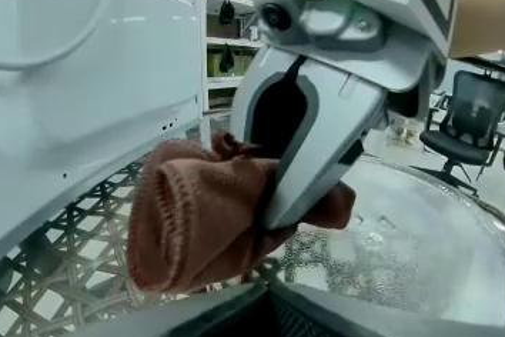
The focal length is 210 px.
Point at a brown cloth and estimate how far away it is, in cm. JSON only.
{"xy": [199, 202], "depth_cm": 10.5}
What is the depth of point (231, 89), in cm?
260.0
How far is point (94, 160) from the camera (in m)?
0.17
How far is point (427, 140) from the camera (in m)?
1.26
